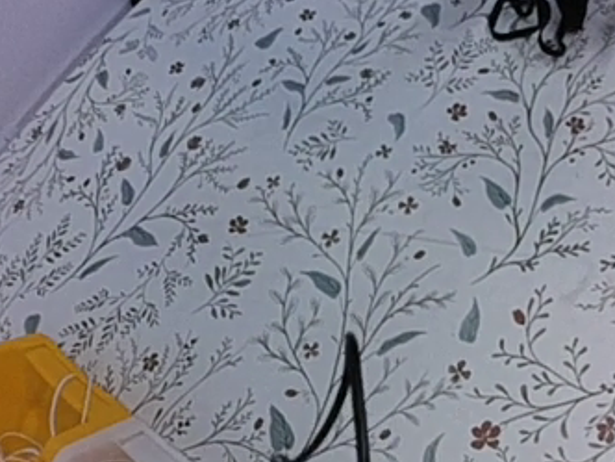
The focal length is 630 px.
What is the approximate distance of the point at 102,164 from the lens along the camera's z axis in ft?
1.914

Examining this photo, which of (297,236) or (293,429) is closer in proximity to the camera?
(293,429)

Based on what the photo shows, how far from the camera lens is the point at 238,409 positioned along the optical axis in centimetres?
42.9

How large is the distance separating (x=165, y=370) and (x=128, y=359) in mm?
36

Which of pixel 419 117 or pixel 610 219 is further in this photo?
pixel 419 117

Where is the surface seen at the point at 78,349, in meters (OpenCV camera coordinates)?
(-0.188, 0.097, 0.491)

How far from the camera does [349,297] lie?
1.455 feet

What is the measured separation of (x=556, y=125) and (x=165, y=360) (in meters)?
0.350

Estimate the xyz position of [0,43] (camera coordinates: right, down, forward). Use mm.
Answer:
(-341, -201, 620)

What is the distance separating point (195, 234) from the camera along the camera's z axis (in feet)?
1.674

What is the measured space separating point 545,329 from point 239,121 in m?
0.317

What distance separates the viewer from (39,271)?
0.545 metres

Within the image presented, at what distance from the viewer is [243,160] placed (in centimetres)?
53.3

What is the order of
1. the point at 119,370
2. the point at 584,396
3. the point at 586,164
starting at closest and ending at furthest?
the point at 584,396
the point at 586,164
the point at 119,370

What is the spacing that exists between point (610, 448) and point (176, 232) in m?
0.365

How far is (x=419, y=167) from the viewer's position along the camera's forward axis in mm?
477

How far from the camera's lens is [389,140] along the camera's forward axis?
19.57 inches

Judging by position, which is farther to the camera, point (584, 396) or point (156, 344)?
point (156, 344)

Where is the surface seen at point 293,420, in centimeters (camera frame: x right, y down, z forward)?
(-1.0, 12.7, 41.3)

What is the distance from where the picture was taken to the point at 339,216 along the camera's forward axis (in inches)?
18.82

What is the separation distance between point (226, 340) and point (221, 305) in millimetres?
29

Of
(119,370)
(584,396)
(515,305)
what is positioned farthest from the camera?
(119,370)

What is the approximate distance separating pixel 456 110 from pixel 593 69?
12.3cm
